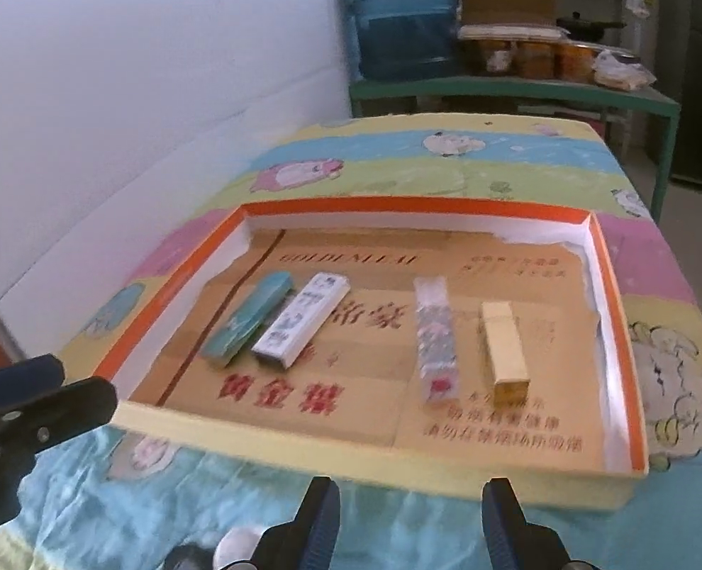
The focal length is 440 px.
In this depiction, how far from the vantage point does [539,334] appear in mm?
238

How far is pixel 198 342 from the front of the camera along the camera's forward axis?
11.37 inches

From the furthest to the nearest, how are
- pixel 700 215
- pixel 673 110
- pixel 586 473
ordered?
1. pixel 700 215
2. pixel 673 110
3. pixel 586 473

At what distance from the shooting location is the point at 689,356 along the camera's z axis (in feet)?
0.673

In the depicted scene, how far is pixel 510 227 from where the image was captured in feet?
1.064

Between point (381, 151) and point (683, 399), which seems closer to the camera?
point (683, 399)

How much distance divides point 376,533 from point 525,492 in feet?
0.214

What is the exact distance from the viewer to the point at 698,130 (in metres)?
1.433

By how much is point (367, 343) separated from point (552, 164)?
35.9 centimetres

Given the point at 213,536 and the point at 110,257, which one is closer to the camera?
the point at 213,536

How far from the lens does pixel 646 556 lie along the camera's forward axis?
124 mm

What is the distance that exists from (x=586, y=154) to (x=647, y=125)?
6.278 ft

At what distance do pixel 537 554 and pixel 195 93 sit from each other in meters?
0.579

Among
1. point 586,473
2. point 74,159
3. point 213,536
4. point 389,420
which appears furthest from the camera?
point 74,159

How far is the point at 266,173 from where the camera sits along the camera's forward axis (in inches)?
22.24

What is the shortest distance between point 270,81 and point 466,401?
64.9 cm

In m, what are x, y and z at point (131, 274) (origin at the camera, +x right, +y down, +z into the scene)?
(-0.226, -0.020, 0.412)

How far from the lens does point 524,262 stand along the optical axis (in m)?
0.300

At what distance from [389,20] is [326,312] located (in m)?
0.976

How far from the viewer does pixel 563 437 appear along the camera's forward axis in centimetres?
18.1

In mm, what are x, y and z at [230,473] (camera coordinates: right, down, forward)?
(-63, 91, 199)

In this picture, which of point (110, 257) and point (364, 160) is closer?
point (110, 257)

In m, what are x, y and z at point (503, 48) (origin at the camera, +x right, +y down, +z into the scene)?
(0.345, -0.611, 0.933)
